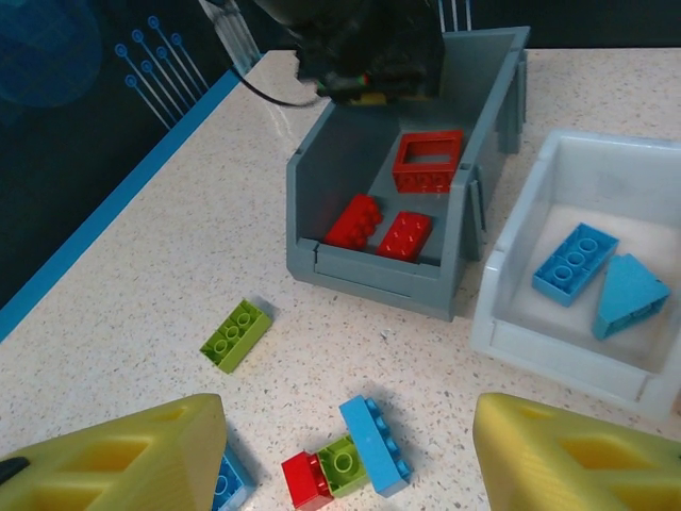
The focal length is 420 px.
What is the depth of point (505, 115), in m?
0.365
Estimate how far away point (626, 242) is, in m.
0.338
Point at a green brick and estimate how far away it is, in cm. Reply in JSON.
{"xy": [247, 324], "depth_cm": 38.9}
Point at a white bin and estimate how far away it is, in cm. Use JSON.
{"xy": [615, 185], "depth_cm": 33.0}
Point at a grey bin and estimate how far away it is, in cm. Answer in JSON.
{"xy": [344, 159], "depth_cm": 40.6}
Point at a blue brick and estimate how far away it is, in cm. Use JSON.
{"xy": [388, 471], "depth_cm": 27.0}
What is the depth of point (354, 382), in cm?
34.5
